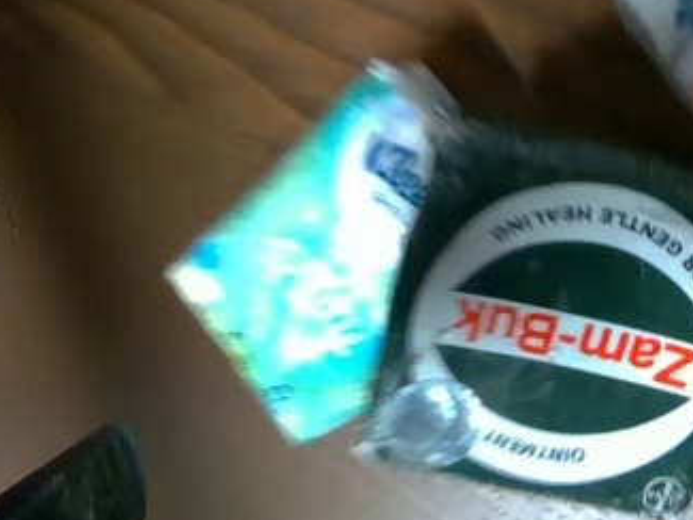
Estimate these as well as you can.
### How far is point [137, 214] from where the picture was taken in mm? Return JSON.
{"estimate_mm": 222}

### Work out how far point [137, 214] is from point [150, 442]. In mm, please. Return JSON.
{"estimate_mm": 73}

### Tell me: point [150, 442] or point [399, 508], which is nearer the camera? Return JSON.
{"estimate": "point [399, 508]"}

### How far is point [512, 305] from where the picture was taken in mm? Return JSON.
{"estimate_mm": 114}

